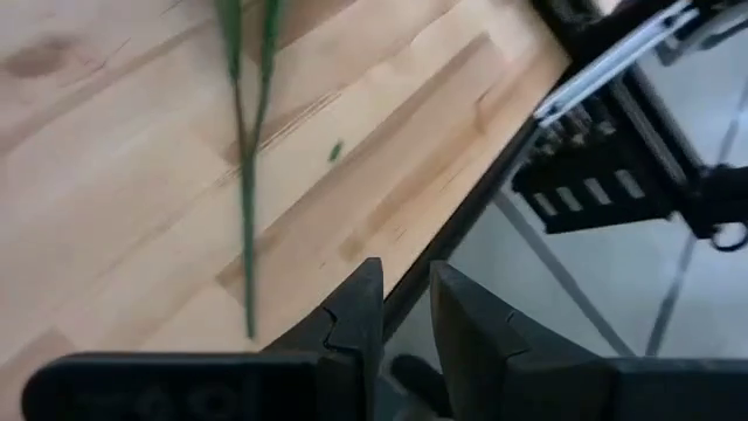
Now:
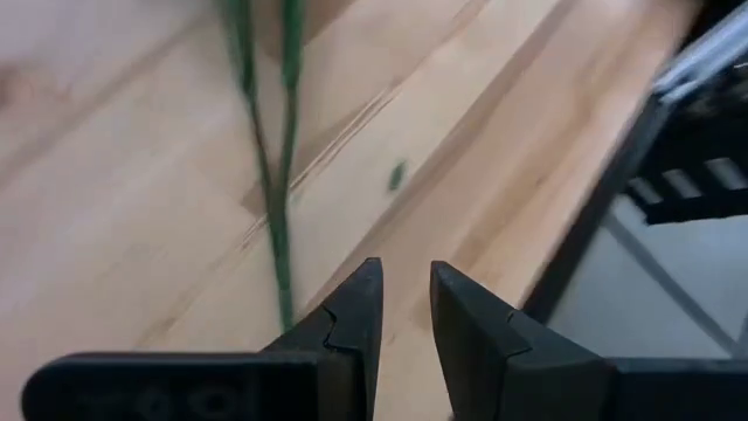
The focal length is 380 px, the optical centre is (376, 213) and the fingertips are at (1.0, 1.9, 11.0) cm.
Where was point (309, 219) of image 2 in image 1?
[270, 172]
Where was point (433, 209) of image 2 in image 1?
[360, 178]
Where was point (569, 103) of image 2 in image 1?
[469, 118]
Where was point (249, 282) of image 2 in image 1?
[222, 210]
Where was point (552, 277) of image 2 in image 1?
[447, 237]
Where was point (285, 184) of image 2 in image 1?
[255, 144]
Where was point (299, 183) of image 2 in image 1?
[265, 146]
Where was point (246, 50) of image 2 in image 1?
[235, 50]
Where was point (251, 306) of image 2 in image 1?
[222, 228]
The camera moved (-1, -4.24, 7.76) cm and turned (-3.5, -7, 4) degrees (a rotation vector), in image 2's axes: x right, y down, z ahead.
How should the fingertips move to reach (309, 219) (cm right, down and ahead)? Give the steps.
In image 1: (270, 172)
Lens distortion: small
Corrected for the turn = (270, 172) rotated by (3.5, 7, -4) degrees = (315, 156)
Shift in y = 156 - 219 = -63 px
Pixels from centre = 156 - 213 = -57 px
Depth = (focal length · move down - pixels from centre · move ahead) / shift = (380 · (-4.24) - (-57) · 7.76) / (-63) = (-1611.2 - (-442.32)) / (-63) = -1168.88 / (-63) = 18.6 cm
Right of the camera = (x - centre x) · depth / focal length = (309 - 376) · 18.6 / 380 = -3.3 cm
Down from the camera = (y - centre y) · depth / focal length = (219 - 213) · 18.6 / 380 = 0.3 cm
Offset = (right, down, depth) - fingertips = (-3.3, 0.3, 18.6) - (1.0, 1.9, 11.0) = (-4.3, -1.6, 7.6) cm
Between the fingers? no
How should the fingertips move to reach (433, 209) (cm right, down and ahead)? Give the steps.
In image 1: (360, 178)
Lens distortion: small
Corrected for the turn = (360, 178) rotated by (3.5, 7, -4) degrees = (403, 154)
Shift in y = 154 - 209 = -55 px
Pixels from centre = 154 - 213 = -59 px
Depth = (focal length · move down - pixels from centre · move ahead) / shift = (380 · (-4.24) - (-59) · 7.76) / (-55) = (-1611.2 - (-457.84)) / (-55) = -1153.36 / (-55) = 21.0 cm
Right of the camera = (x - centre x) · depth / focal length = (433 - 376) · 21.0 / 380 = 3.1 cm
Down from the camera = (y - centre y) · depth / focal length = (209 - 213) · 21.0 / 380 = -0.2 cm
Offset = (right, down, depth) - fingertips = (3.1, -0.2, 21.0) - (1.0, 1.9, 11.0) = (2.1, -2.1, 10.0) cm
Between the fingers? no
